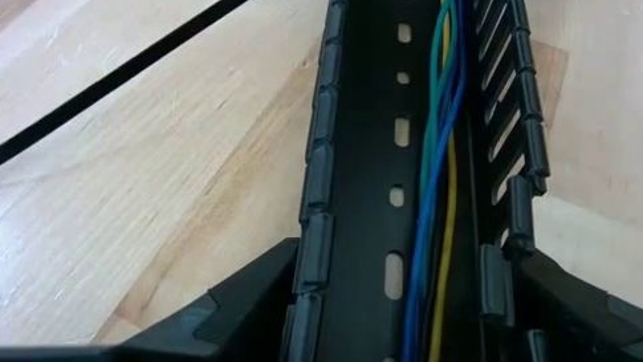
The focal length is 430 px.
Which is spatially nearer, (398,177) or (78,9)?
(398,177)

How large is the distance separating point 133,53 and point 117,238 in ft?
0.232

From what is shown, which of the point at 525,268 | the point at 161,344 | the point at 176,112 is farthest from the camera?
the point at 176,112

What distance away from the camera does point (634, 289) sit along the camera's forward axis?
0.366ft

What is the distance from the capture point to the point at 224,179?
132mm

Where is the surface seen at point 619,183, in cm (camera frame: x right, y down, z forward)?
(9.4, 0.1, 12.8)

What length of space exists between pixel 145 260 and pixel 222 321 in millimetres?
63

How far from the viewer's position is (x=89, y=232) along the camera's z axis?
124 mm

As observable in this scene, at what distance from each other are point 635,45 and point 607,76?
0.024 metres

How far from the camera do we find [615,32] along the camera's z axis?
0.161 meters

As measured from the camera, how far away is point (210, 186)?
13.0 cm

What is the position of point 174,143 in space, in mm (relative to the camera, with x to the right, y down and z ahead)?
(-46, -12, 138)

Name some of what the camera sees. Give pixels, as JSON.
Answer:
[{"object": "long black zip tie", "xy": [127, 68]}, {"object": "cables", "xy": [434, 166]}]

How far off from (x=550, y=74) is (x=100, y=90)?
0.158 metres

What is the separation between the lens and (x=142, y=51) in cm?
15.8

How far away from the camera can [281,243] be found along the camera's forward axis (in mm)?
103

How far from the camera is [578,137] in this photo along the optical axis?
0.448 feet

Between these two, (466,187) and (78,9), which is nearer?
(466,187)
